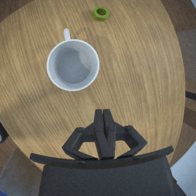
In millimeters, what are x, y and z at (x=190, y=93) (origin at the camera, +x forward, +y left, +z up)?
(1126, -1617, 74)

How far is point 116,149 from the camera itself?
12.59 inches

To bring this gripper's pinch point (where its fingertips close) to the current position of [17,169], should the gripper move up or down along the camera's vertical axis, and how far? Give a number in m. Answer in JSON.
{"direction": "down", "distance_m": 0.924}

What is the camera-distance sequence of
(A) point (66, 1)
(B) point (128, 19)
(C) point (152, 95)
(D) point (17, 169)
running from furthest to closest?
1. (D) point (17, 169)
2. (C) point (152, 95)
3. (B) point (128, 19)
4. (A) point (66, 1)

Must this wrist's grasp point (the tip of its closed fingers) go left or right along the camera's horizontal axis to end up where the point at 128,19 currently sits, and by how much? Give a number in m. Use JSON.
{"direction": "right", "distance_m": 0.091}

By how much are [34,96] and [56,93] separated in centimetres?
6.4

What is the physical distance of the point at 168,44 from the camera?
0.848 feet

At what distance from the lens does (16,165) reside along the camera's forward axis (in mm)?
702

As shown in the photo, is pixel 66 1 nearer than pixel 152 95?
Yes

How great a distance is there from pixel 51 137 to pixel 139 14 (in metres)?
0.48

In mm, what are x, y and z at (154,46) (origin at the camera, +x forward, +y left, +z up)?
(248, -191, 169)

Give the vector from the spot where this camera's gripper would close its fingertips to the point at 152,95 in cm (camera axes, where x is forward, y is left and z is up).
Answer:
(18.9, -18.3, 2.5)

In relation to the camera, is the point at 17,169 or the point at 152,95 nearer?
the point at 152,95

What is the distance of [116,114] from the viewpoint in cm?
27.7

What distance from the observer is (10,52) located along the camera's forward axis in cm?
16.2

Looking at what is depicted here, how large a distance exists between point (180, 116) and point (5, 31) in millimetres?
809

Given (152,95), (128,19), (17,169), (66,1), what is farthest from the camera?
(17,169)

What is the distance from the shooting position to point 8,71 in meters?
0.17

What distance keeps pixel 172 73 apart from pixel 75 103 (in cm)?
37.1

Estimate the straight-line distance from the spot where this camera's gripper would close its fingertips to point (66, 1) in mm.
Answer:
302

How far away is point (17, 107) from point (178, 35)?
1.73 metres

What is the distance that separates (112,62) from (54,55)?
145 millimetres

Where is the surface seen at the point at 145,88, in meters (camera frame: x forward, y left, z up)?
(0.278, -0.151, 0.028)

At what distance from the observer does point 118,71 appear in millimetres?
244

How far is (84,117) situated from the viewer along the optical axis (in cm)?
25.8

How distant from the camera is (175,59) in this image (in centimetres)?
28.3
